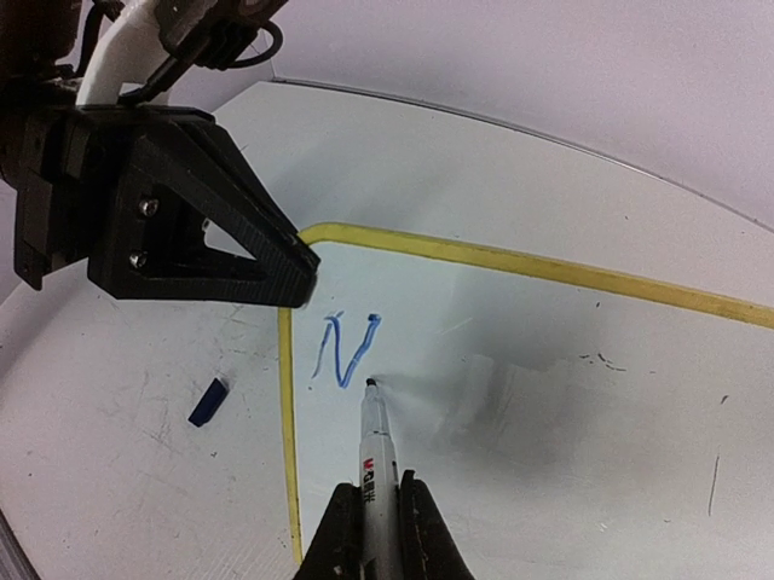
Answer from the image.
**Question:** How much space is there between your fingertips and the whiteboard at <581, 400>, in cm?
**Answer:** 7.0 cm.

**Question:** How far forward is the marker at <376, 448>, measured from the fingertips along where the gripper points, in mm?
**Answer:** 15 mm.

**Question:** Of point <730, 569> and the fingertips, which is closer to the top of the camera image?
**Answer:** The fingertips.

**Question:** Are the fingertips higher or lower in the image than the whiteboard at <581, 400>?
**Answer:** Lower.

